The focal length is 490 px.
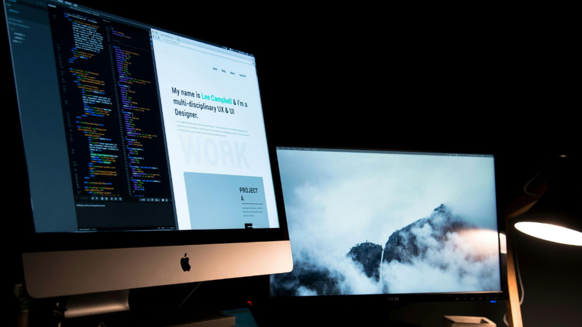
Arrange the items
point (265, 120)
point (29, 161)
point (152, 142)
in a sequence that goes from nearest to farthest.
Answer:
point (29, 161) < point (152, 142) < point (265, 120)

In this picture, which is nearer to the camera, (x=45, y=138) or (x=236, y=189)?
(x=45, y=138)

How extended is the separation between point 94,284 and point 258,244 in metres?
0.33

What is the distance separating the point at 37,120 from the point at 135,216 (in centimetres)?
20

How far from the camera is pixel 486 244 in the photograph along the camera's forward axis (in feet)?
4.39

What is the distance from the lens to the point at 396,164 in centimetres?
131

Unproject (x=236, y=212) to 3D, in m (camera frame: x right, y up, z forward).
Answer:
(-0.10, -0.09, 0.95)

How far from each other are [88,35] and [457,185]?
984mm

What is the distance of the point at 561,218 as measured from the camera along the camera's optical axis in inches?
45.4

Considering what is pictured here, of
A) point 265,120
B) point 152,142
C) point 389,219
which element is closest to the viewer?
point 152,142

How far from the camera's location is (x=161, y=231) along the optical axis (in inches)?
32.3

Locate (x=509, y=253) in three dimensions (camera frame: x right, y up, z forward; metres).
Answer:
(0.62, -0.25, 1.36)

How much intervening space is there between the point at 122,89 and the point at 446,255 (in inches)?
36.2

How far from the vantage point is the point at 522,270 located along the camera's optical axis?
1.56 m

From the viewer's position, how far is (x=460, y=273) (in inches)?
51.0

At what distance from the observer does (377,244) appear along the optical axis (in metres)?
1.26

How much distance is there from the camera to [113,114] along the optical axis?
0.80 metres

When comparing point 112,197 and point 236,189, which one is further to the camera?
point 236,189

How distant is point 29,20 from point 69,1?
0.08m

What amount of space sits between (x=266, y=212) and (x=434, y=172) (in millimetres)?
555

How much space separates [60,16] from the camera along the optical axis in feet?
2.60

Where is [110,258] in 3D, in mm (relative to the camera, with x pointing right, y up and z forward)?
(-273, -144, 749)

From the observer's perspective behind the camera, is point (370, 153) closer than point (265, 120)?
No
